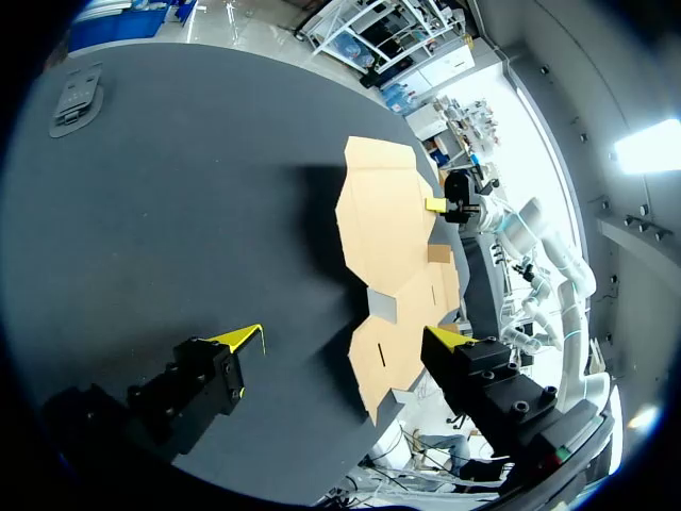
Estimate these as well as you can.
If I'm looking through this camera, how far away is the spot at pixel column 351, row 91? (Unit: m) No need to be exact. 0.51 m
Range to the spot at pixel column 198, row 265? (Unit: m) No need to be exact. 0.17 m
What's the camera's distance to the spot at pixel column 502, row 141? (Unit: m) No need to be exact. 3.36 m
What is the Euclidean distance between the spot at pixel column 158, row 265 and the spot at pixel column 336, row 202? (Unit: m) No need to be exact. 0.25 m
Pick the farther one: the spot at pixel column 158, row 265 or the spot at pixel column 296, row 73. The spot at pixel column 296, row 73
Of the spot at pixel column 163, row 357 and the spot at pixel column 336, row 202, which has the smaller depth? The spot at pixel column 163, row 357
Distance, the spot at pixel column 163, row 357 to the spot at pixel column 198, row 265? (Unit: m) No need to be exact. 0.09 m
